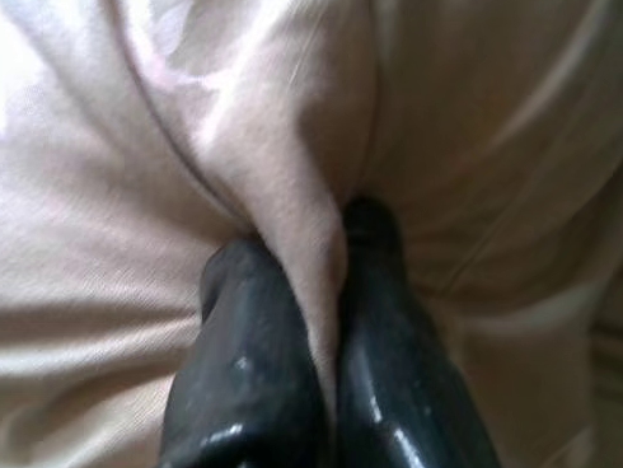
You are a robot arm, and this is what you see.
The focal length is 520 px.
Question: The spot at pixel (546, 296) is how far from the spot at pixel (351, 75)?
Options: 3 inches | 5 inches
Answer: 3 inches

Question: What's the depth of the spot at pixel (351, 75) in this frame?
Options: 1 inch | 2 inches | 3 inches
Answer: 3 inches

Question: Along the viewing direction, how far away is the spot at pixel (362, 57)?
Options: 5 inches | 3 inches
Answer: 3 inches

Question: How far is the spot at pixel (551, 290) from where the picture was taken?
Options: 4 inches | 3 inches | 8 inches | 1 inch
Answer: 4 inches

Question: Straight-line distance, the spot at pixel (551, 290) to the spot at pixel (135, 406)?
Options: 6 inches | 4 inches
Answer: 4 inches

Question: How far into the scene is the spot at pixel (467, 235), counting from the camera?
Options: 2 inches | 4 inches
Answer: 4 inches

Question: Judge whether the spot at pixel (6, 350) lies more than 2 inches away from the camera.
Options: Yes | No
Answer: Yes

